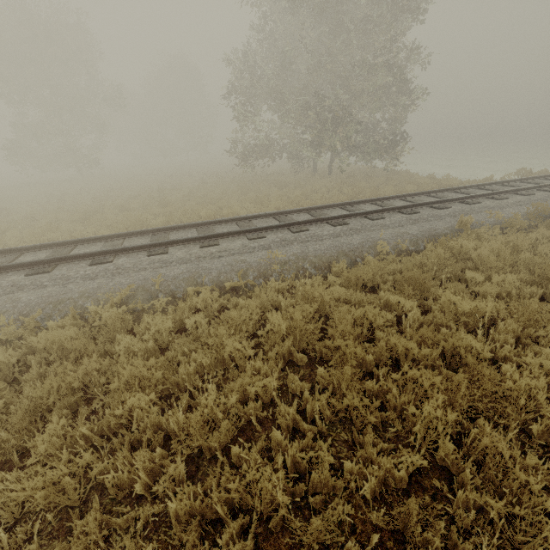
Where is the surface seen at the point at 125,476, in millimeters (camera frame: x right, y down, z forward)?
(-1586, 2144, 2926)

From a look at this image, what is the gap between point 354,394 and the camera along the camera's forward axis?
3170mm

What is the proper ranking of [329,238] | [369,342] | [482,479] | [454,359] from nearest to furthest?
1. [482,479]
2. [454,359]
3. [369,342]
4. [329,238]

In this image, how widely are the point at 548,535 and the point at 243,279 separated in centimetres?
567

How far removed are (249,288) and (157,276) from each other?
207 cm

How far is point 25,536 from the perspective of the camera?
8.77 feet

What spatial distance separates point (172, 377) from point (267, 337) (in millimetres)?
1740

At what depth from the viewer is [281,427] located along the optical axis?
3.29m

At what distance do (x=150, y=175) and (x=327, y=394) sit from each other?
1246 inches

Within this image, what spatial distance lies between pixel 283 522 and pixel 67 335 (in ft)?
14.4

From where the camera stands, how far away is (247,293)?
237 inches

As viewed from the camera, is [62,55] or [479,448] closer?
[479,448]

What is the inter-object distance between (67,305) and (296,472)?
5561 mm

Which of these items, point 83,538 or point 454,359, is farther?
point 454,359

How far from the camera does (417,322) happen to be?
4.91 m

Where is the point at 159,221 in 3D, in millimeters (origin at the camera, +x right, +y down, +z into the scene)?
(-4781, -2222, 11375)

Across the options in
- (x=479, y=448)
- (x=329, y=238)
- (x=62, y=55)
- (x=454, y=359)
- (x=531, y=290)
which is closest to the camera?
(x=479, y=448)

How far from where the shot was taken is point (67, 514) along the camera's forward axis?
2846mm

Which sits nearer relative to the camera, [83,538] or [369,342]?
[83,538]

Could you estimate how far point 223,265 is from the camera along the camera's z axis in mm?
6953

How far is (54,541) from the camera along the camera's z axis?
265 cm
